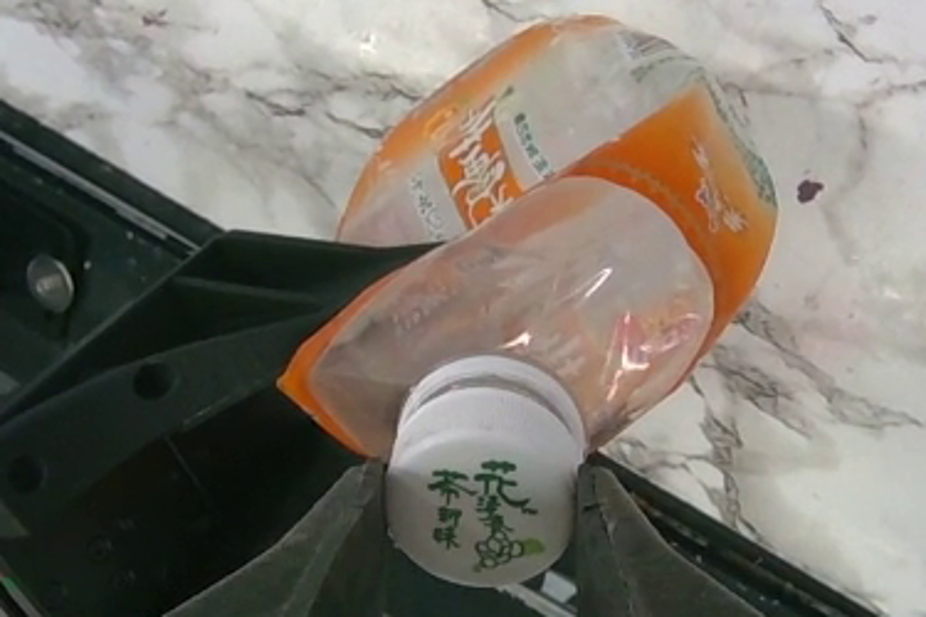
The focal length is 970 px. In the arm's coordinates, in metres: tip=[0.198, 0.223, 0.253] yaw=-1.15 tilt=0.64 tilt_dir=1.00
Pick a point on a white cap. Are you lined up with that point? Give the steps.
White cap: pixel (487, 452)
Spot straight below the gripper: (488, 489)
Error right in the picture ≈ 0.002 m
Error up in the picture ≈ 0.008 m
Picture right, in the arm's axes = (cos(yaw), sin(yaw)) = (cos(-1.15), sin(-1.15)) = (0.408, -0.913)
Picture up, in the arm's axes = (-sin(yaw), cos(yaw)) = (0.913, 0.408)
Move = error right × picture right + error up × picture up = 0.002 × (0.408, -0.913) + 0.008 × (0.913, 0.408) = (0.008, 0.001) m
New position = tip + move = (0.198, 0.223) + (0.008, 0.001) = (0.206, 0.224) m
Length of the move = √(0.008² + 0.001²) = 0.008 m
Lined up (within 0.02 m)? 0.008 < 0.02, so yes
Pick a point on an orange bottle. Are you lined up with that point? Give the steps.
Orange bottle: pixel (593, 183)
Spot straight below the gripper: (488, 489)
Error right in the picture ≈ 0.000 m
Error up in the picture ≈ 0.038 m
Picture right, in the arm's axes = (cos(yaw), sin(yaw)) = (cos(-1.15), sin(-1.15)) = (0.408, -0.913)
Picture up, in the arm's axes = (-sin(yaw), cos(yaw)) = (0.913, 0.408)
Move = error right × picture right + error up × picture up = 0.000 × (0.408, -0.913) + 0.038 × (0.913, 0.408) = (0.035, 0.016) m
New position = tip + move = (0.198, 0.223) + (0.035, 0.016) = (0.233, 0.239) m
Length of the move = √(0.035² + 0.016²) = 0.038 m
Lined up (within 0.02 m)? 0.038 ≥ 0.02, so no
